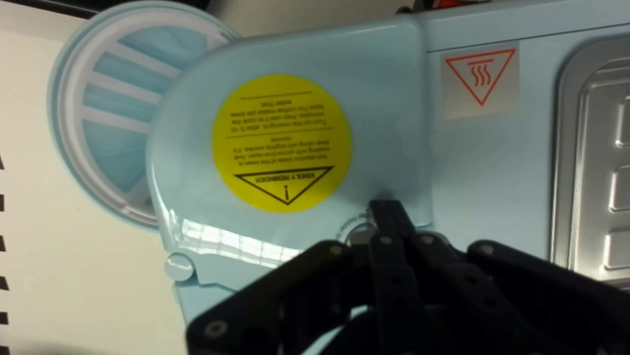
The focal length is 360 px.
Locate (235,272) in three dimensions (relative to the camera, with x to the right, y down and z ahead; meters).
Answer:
(-0.041, 0.048, 0.183)

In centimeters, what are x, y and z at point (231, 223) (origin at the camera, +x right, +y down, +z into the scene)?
(-4.1, 2.2, 17.6)

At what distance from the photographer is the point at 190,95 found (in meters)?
0.160

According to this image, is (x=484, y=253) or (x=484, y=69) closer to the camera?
(x=484, y=253)

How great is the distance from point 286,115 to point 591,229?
0.559 ft

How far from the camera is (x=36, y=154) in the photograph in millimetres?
379

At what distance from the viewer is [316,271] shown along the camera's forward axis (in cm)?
10.9

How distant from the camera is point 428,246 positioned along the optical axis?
0.124m

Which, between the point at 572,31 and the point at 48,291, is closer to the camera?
the point at 572,31

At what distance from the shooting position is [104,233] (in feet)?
1.328

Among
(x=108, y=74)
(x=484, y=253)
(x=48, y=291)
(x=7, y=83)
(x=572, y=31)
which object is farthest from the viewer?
(x=48, y=291)

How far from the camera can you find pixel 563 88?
0.166 meters

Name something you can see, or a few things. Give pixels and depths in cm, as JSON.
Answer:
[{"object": "yellow sticker", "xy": [283, 143], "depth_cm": 16.4}, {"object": "round greyish button", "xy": [359, 233], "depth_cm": 17.4}]

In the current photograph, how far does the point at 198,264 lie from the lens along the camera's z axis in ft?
0.599

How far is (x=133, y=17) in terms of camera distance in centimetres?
17.1

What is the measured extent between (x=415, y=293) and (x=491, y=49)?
0.399 feet

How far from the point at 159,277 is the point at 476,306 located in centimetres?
40.8

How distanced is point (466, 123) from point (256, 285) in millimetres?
123
